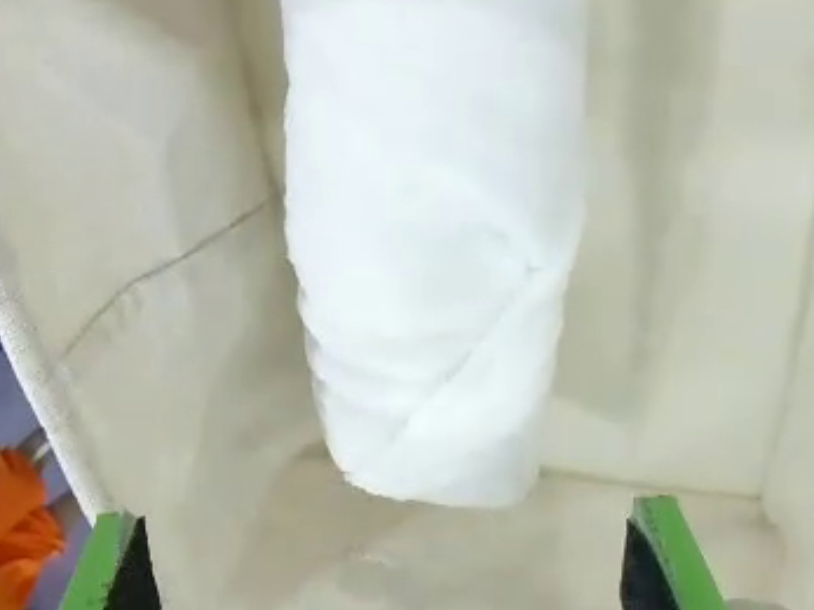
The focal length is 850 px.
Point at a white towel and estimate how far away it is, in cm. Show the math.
Location: (432, 158)
Edges: (285, 167), (585, 167)
Span in the image = 585 - 285 = 300 px
True span ≈ 8.3 cm
Depth = focal length * true span / span in the image = 850 * 8.3 / 300 = 23.5 cm
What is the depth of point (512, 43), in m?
0.192
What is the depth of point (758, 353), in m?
0.287
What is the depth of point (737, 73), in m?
0.237
